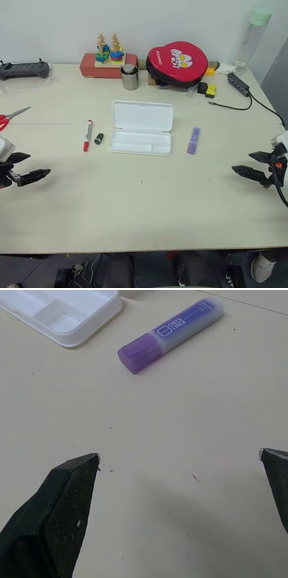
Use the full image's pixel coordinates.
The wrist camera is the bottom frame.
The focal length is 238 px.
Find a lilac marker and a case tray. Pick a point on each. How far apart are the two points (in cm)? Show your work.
Lilac marker: at (169, 336), depth ≈ 21.3 cm
Case tray: at (59, 313), depth ≈ 26.6 cm
Offset across the image ≈ 13.2 cm
Depth offset = 26.6 - 21.3 = 5.3 cm
Total distance = √(offset across the image² + depth offset²) = √(13.2² + 5.3²) = 14.2 cm
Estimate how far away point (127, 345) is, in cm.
21.0
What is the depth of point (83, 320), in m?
0.240
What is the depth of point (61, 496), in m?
0.065
